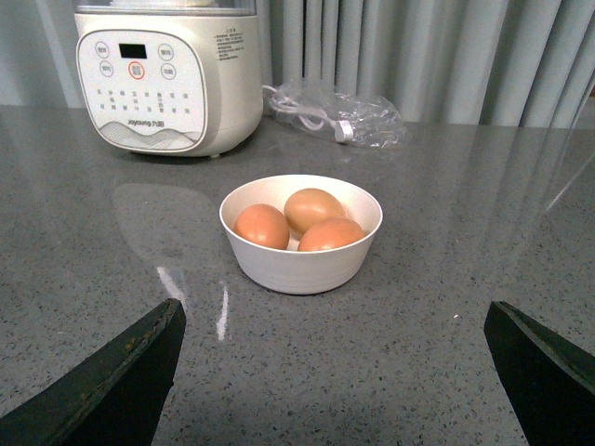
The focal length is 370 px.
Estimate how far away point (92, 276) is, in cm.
27.6
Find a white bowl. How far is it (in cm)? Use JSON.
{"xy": [290, 271], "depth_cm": 23.8}
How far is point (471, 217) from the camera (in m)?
0.365
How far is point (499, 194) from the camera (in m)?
0.414
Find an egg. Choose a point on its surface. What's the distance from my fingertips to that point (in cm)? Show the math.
Where the fingertips would meet: at (327, 310), depth ≈ 10.0 cm
Egg: at (261, 223), depth ≈ 26.7 cm
Forward = object depth - fingertip depth = 26.7 - 10.0 = 16.7 cm
Right of the fingertips ≈ -3.4 cm
Down from the fingertips ≈ -2.6 cm
Straight-line distance = √(forward² + right² + down²) = √(16.7² + (-3.4)² + (-2.6)²) = 17.2 cm
